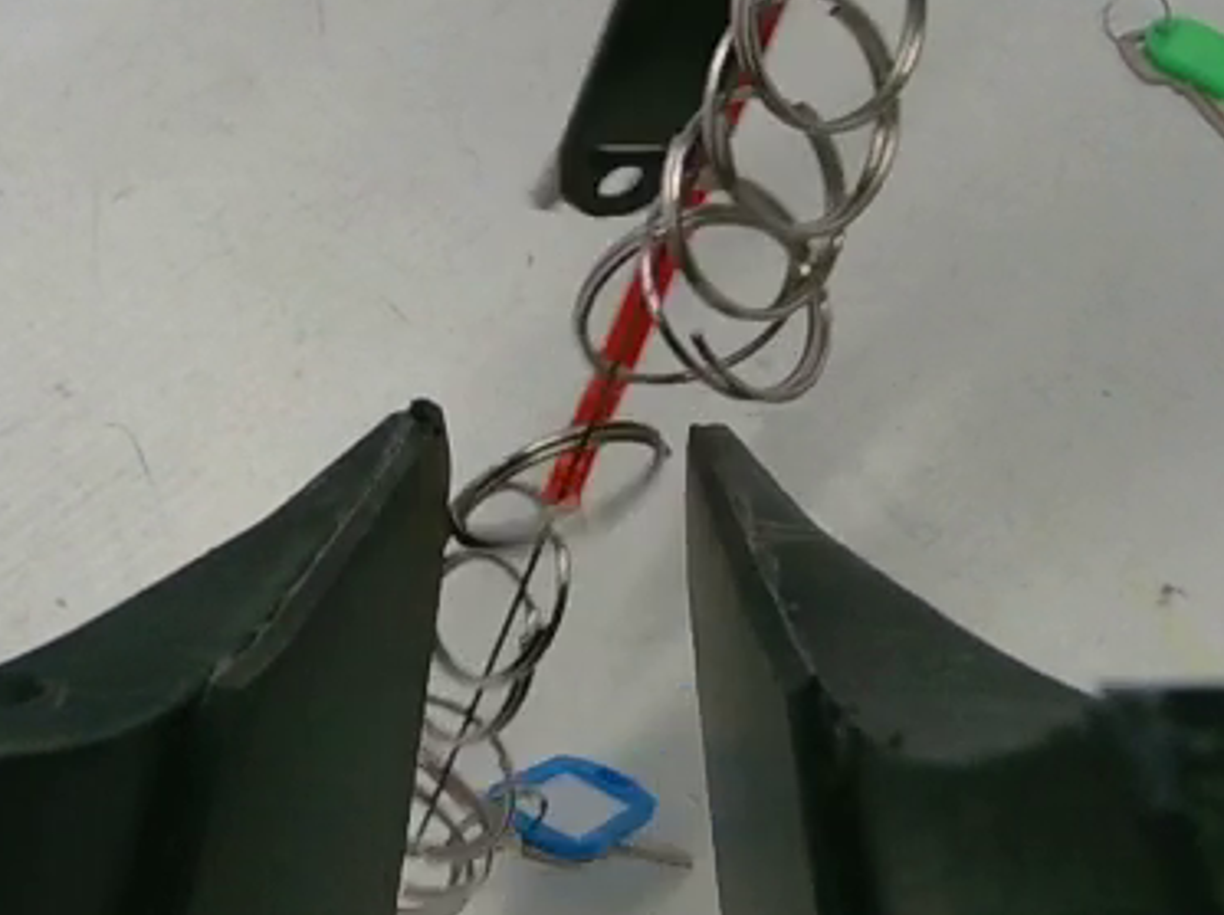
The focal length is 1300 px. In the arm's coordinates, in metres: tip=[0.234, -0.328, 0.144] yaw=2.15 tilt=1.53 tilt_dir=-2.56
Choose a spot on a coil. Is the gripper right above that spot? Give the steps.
Coil: at (480, 710)
Where the gripper would land: (559, 783)
Offset right in the picture ≈ -0.017 m
Offset up in the picture ≈ 0.015 m
Picture right, in the arm's axes = (cos(yaw), sin(yaw)) = (cos(2.15), sin(2.15)) = (-0.547, 0.837)
Picture up, in the arm's axes = (-sin(yaw), cos(yaw)) = (-0.837, -0.547)
Move = offset right × picture right + offset up × picture up = -0.017 × (-0.547, 0.837) + 0.015 × (-0.837, -0.547) = (-0.003, -0.022) m
Goal = tip + move = (0.234, -0.328) + (-0.003, -0.022) = (0.231, -0.350) m
Length of the move = √((-0.003)² + (-0.022)²) = 0.022 m
Lined up (within 0.02 m)? 0.022 ≥ 0.02, so no
